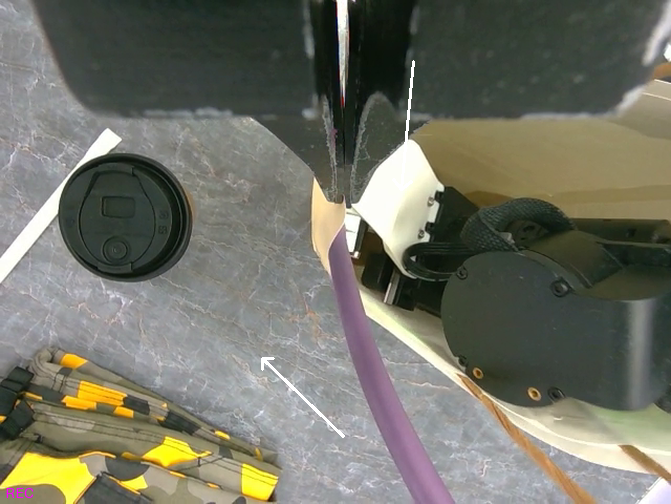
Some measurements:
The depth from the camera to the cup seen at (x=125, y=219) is 272 millimetres.
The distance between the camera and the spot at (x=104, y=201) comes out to 271 millimetres.
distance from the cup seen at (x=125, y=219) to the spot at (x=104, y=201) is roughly 18 millimetres
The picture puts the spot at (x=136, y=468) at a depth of 367 millimetres.
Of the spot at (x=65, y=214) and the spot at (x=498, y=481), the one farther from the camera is the spot at (x=498, y=481).
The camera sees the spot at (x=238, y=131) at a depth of 375 millimetres.
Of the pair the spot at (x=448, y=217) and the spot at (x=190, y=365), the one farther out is the spot at (x=190, y=365).
